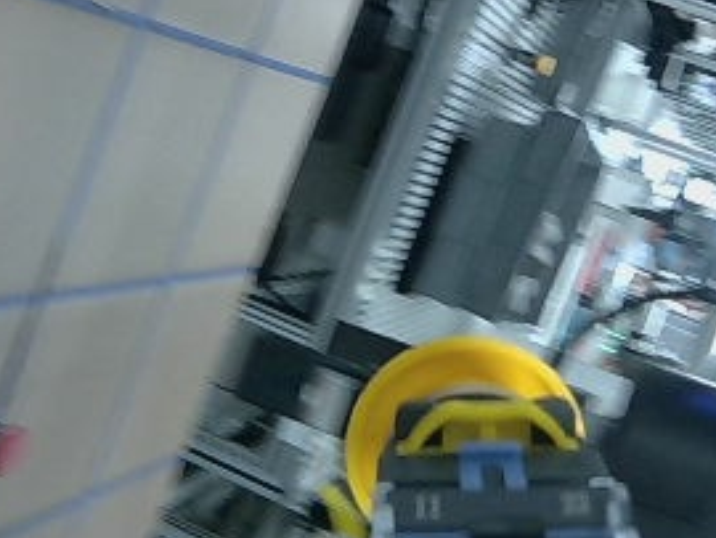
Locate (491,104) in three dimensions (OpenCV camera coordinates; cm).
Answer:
(24.9, -30.6, 226.3)

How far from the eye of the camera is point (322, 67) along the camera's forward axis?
4.622 ft

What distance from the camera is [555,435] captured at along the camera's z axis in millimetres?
158

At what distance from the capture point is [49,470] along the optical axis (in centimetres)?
117.6

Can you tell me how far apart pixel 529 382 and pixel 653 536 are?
19.9 cm

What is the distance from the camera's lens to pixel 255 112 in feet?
4.202

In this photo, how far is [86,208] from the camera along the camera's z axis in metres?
1.031

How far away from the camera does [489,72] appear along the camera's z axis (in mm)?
2173

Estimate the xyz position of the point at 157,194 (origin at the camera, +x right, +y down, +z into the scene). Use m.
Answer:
(-0.186, -0.069, 1.146)

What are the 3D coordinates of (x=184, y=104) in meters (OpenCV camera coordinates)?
(-0.158, -0.150, 1.120)

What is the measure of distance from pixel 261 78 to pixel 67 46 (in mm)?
377

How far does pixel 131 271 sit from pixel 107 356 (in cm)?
9.0

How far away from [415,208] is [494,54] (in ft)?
1.008

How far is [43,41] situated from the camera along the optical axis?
34.20 inches

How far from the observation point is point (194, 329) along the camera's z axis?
1.374 m

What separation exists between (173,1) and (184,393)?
55.3cm

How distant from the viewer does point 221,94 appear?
3.889 feet
